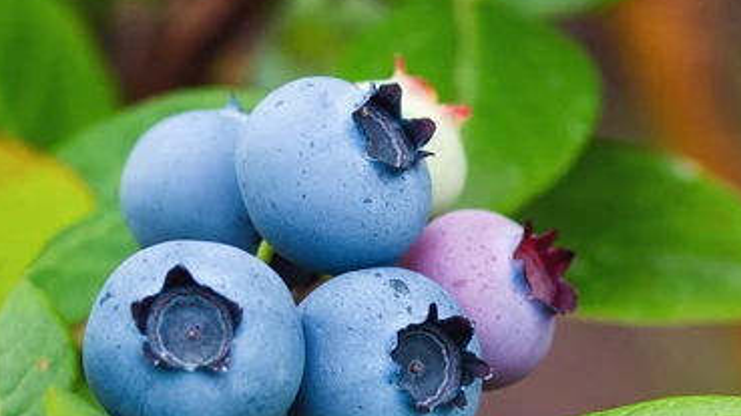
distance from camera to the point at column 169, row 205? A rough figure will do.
About 21 cm.
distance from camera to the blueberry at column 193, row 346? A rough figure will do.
About 19 cm.
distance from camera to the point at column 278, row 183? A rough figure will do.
About 20 cm.
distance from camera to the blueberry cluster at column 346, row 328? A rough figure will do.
About 20 cm.
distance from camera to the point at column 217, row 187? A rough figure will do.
About 21 cm.
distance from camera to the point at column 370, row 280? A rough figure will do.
About 20 cm.
